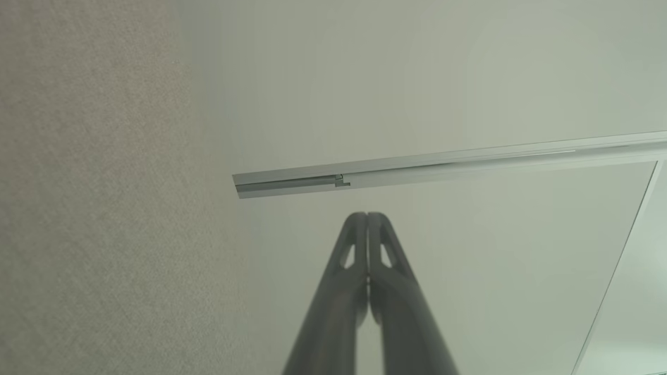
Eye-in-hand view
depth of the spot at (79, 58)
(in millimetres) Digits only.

206

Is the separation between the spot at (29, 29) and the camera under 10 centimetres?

No.

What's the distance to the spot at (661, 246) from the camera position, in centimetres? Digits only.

84.3

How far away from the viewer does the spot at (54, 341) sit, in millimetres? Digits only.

169

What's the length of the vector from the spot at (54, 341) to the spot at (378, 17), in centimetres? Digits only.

61.9

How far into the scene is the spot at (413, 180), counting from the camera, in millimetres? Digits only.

785

